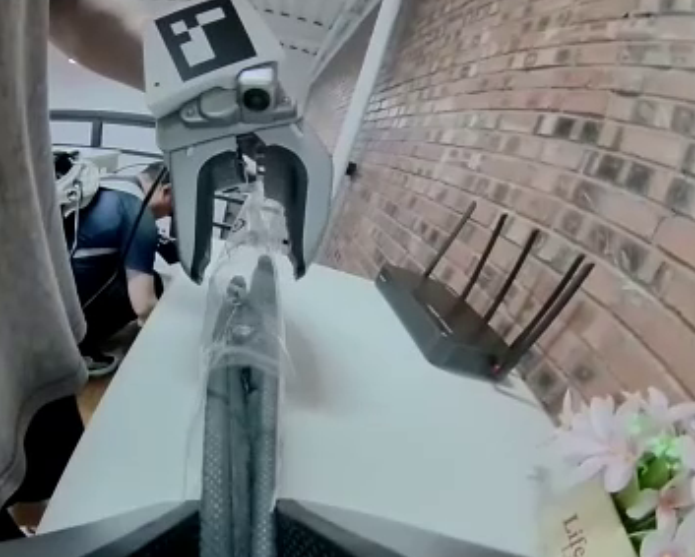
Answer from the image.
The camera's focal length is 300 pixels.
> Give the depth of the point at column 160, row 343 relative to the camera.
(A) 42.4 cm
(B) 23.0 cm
(B) 23.0 cm
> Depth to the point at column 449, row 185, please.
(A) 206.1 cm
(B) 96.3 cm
(B) 96.3 cm
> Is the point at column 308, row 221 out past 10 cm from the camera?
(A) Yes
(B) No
(A) Yes
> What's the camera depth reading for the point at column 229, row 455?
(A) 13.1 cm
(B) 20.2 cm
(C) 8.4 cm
(C) 8.4 cm
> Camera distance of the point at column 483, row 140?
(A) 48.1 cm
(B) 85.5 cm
(B) 85.5 cm
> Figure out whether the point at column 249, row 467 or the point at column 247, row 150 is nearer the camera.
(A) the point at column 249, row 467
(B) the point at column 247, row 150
(A) the point at column 249, row 467
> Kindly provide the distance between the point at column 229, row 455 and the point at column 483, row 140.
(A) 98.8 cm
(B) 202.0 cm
(A) 98.8 cm
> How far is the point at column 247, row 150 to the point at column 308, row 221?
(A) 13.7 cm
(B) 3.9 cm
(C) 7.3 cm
(C) 7.3 cm
